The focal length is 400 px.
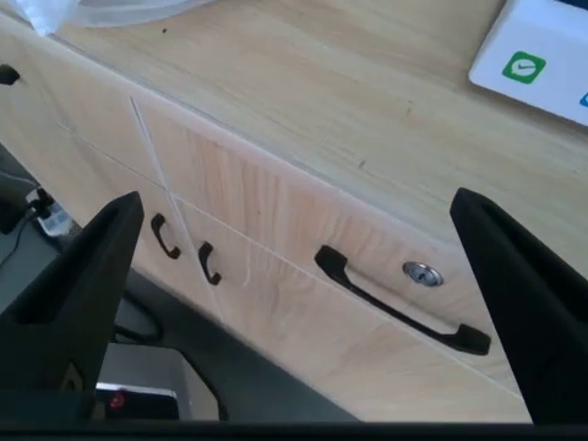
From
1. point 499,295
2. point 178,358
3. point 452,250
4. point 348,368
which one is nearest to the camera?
point 499,295

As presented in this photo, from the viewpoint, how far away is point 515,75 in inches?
9.99

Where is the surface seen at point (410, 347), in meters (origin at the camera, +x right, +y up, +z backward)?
(0.113, -0.123, -0.397)

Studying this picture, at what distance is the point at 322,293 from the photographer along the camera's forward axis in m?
0.398

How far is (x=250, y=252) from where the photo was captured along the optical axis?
0.410 m

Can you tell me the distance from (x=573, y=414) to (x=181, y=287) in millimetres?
855

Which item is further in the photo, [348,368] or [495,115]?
[348,368]

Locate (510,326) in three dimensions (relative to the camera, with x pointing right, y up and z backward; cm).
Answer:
(5.1, -2.5, -9.8)

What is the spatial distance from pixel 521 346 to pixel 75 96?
34.4 cm

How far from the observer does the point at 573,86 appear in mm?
246

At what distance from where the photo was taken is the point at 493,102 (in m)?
0.275

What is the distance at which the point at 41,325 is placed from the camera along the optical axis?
0.072 metres

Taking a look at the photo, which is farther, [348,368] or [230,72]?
[348,368]

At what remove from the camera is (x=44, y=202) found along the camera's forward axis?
1.149 metres

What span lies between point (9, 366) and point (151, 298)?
1.089 metres

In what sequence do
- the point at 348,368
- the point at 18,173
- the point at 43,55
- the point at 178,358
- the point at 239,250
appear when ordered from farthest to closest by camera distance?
1. the point at 18,173
2. the point at 178,358
3. the point at 348,368
4. the point at 239,250
5. the point at 43,55

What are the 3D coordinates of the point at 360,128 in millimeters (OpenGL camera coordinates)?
(42, 59, -258)

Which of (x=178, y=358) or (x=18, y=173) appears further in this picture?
(x=18, y=173)

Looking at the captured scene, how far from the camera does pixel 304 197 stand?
26.0cm

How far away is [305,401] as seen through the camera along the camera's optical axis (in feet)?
3.315

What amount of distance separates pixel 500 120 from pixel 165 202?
31.8cm

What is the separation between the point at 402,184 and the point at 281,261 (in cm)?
17.0

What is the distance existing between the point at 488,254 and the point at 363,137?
16.0 centimetres
